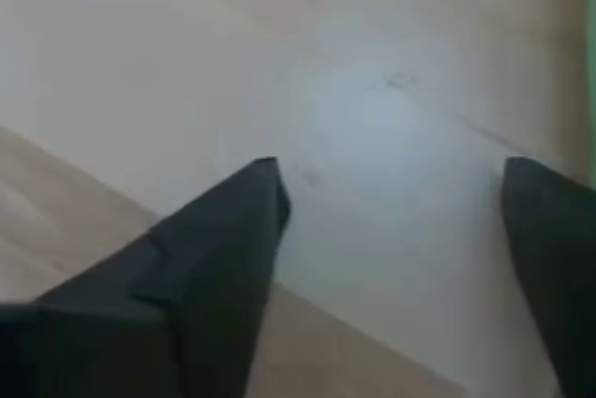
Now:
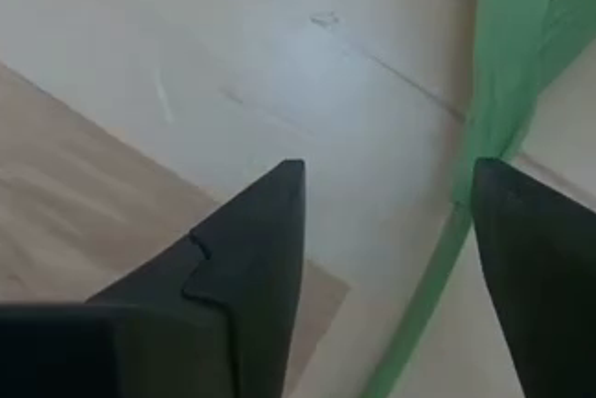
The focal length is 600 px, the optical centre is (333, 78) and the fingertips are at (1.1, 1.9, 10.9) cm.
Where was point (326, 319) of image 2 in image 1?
out of view
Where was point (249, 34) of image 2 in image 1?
[316, 104]
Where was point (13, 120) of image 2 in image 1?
[72, 219]
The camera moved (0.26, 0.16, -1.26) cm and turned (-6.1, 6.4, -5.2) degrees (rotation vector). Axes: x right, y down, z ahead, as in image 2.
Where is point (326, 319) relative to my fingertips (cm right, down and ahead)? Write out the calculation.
Same point in image 1: out of view, so can't triangulate
Estimated depth ≈ 11.6 cm
Right of the camera = (x − centre x) × depth / focal length = (326 − 333) × 11.6 / 600 = -0.1 cm
Down from the camera = (y − centre y) × depth / focal length = (319 − 78) × 11.6 / 600 = 4.7 cm
From the fingertips = (right, down, depth) − fingertips = (-0.1, 4.7, 11.6) − (1.1, 1.9, 10.9) = (-1.2, 2.8, 0.7) cm
Between the fingers? no
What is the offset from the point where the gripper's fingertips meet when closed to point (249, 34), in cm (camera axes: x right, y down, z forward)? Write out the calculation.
Same point in image 1: (316, 104)
Lens distortion: small
Corrected for the turn = (316, 104) rotated by (6.1, -6.4, 5.2) degrees = (249, 35)
Shift in y = 35 − 34 = 1 px, too small to triangulate
Estimated depth ≈ 12.8 cm
Right of the camera = (x − centre x) × depth / focal length = (249 − 333) × 12.8 / 600 = -1.8 cm
Down from the camera = (y − centre y) × depth / focal length = (34 − 78) × 12.8 / 600 = -0.9 cm
From the fingertips = (right, down, depth) − fingertips = (-1.8, -0.9, 12.8) − (1.1, 1.9, 10.9) = (-2.9, -2.8, 1.9) cm
Between the fingers? no
